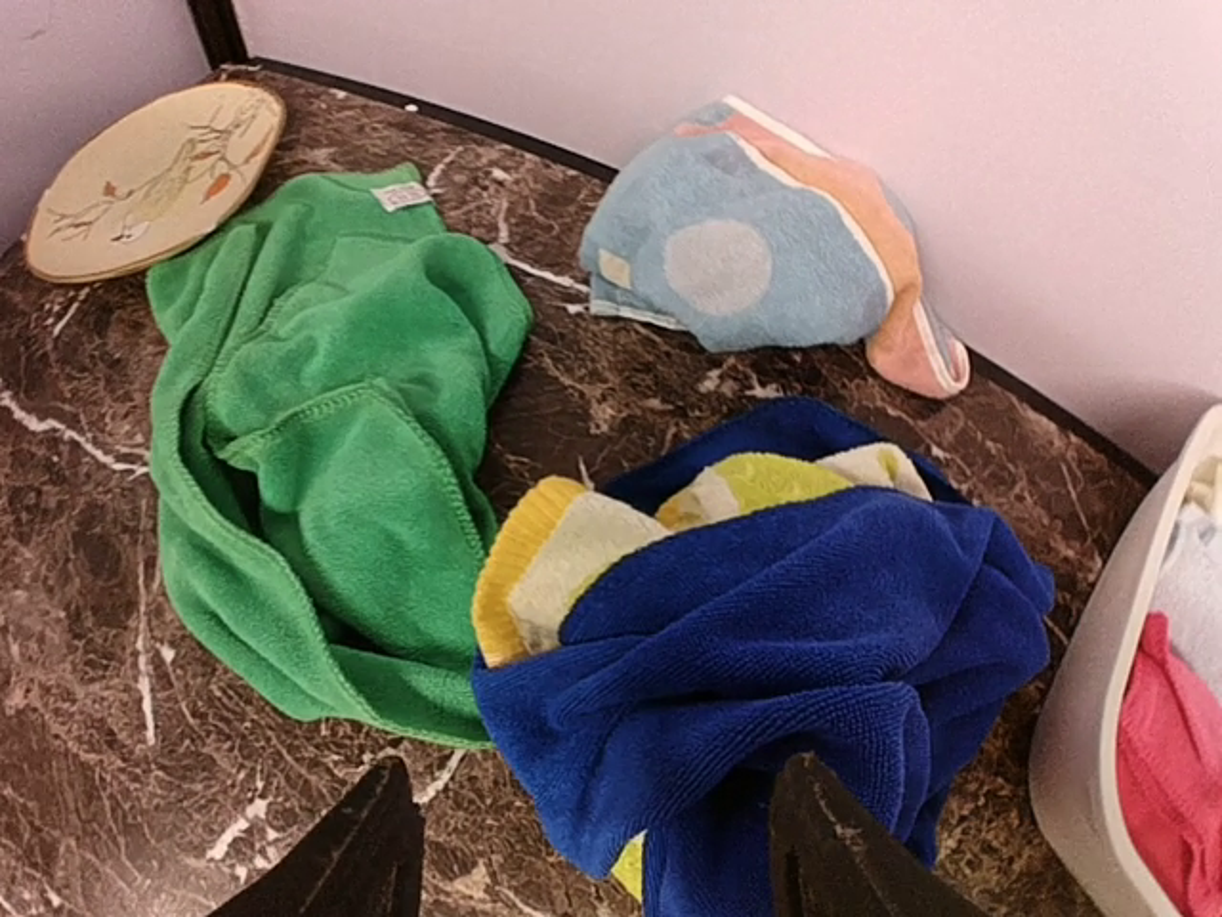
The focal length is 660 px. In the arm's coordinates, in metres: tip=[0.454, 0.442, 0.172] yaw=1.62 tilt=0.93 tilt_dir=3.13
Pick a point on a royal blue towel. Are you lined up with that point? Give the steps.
Royal blue towel: pixel (860, 625)
Where the gripper would land if it went straight down: (574, 784)
Gap right in the image ~ 0.074 m
Gap up in the image ~ 0.037 m
Image right, in the arm's axes = (cos(yaw), sin(yaw)) = (cos(1.62), sin(1.62)) = (-0.049, 0.999)
Image up, in the arm's axes = (-sin(yaw), cos(yaw)) = (-0.999, -0.049)
Move = gap right * image right + gap up * image up = 0.074 * (-0.049, 0.999) + 0.037 * (-0.999, -0.049) = (-0.041, 0.072) m
New position = tip + move = (0.454, 0.442) + (-0.041, 0.072) = (0.413, 0.514) m
Distance to move = sqrt((-0.041)**2 + 0.072**2) = 0.083 m
Lined up (within 0.02 m)? 0.083 >= 0.02, so no
